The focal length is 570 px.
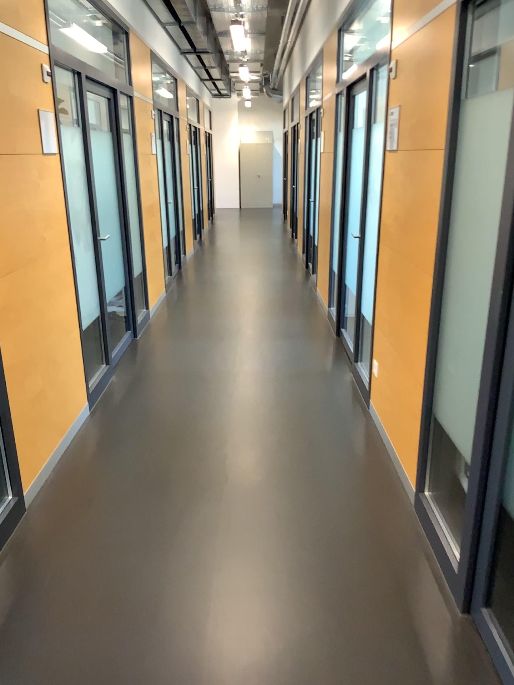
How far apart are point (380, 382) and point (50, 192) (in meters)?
2.06

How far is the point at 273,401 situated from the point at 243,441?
1.93ft

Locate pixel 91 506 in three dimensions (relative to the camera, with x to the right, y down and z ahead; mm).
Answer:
(-770, 797, 2658)

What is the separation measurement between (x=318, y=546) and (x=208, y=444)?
102 cm

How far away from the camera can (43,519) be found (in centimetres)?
255

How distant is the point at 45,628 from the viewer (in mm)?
1967

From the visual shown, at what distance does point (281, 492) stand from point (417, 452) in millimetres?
676

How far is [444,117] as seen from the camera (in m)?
2.16

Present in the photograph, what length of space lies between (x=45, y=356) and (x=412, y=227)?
190 cm

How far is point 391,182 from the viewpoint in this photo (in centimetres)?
308

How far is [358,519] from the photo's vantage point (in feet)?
8.36

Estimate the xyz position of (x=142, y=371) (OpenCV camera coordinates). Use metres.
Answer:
(-0.86, 0.28, 4.30)

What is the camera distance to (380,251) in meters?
3.31

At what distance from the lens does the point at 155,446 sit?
3.19 m

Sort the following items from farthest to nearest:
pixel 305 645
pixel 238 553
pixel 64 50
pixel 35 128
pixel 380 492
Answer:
pixel 64 50, pixel 380 492, pixel 35 128, pixel 238 553, pixel 305 645

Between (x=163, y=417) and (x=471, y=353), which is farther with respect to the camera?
(x=163, y=417)

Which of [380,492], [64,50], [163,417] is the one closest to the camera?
[380,492]

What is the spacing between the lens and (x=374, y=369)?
3.37 meters

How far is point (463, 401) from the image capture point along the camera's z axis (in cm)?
206

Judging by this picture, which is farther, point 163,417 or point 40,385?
point 163,417

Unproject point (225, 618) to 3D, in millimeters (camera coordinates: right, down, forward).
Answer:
(-110, 1000, 2010)

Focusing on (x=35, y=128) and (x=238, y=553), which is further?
(x=35, y=128)

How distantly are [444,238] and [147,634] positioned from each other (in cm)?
182
